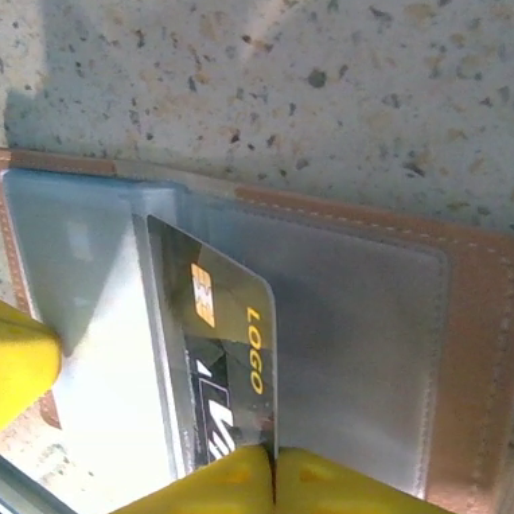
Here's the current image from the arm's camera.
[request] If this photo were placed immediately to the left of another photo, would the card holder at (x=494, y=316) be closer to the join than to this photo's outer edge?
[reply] yes
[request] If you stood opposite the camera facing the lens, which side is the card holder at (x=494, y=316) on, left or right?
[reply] left
